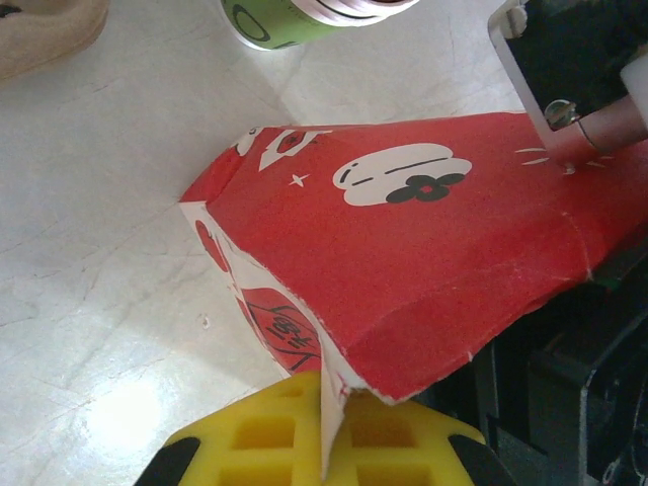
1. How much distance separates the camera from pixel 170,384? Tell me briefly.
It's about 28.6 cm away.
2. Distance of pixel 213,111 from the lens? Tell me briefly.
Close to 26.9 cm.
3. Tell me which of pixel 225,338 and pixel 97,102 is more distant from the lens. Tell me briefly.
It's pixel 225,338.
4. How far back from the lens is pixel 84,312? Tell me briefly.
Somewhere near 25.0 cm.
